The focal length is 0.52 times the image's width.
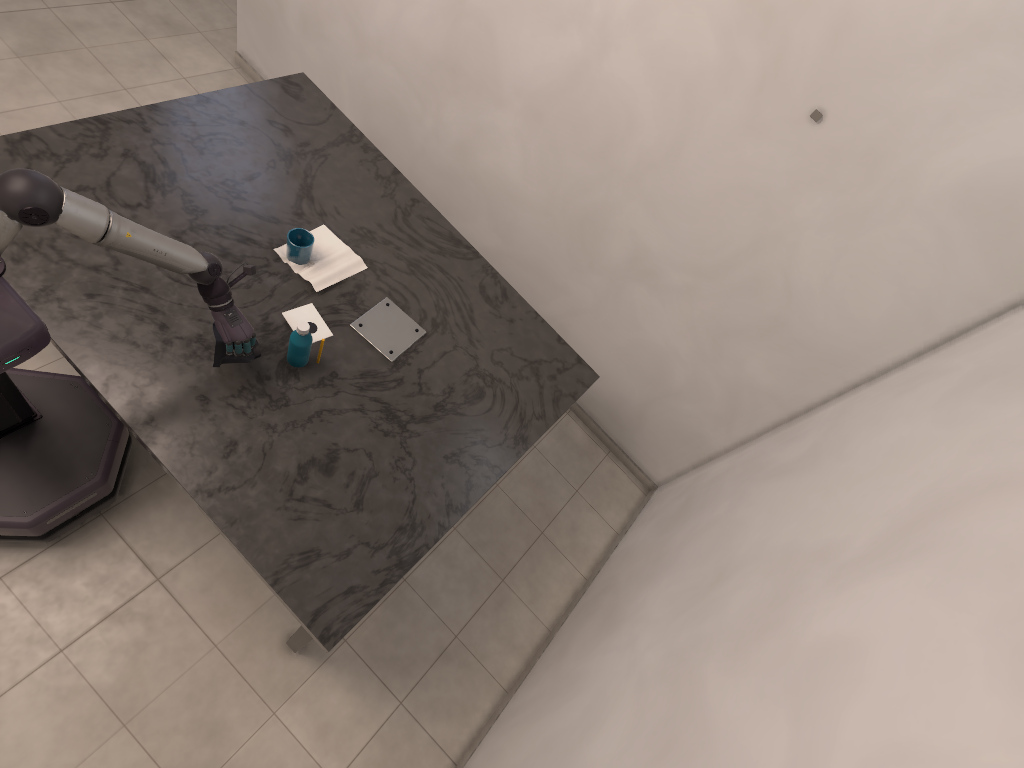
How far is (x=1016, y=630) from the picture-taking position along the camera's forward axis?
804 mm

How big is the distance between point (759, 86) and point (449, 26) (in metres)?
1.242

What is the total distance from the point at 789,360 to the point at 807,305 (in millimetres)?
236

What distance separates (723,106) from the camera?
1721mm

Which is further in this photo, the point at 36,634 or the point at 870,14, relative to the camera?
the point at 36,634

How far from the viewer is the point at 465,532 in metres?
2.369

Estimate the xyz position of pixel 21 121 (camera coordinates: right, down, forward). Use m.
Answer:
(-2.177, -1.165, 2.419)

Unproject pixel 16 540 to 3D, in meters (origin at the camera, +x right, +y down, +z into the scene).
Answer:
(-1.525, 0.482, 1.677)

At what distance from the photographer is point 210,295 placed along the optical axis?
1.300 metres

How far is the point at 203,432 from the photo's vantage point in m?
1.411

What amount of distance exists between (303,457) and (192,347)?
0.434 m

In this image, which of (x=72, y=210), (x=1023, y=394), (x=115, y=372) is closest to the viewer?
(x=72, y=210)

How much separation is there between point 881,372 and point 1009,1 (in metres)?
1.040

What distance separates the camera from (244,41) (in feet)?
9.800

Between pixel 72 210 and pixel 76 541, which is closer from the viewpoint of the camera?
pixel 72 210

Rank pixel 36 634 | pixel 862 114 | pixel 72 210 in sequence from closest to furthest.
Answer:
pixel 72 210 < pixel 862 114 < pixel 36 634

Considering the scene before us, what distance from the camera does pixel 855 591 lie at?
3.690 feet

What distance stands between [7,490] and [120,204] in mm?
902

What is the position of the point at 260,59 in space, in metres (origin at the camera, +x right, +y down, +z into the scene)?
(-1.377, -1.777, 2.985)

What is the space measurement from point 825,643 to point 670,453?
1.606m

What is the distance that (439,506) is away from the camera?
1.576 meters

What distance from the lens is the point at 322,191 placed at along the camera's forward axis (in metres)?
1.942

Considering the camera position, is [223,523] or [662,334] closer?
[223,523]
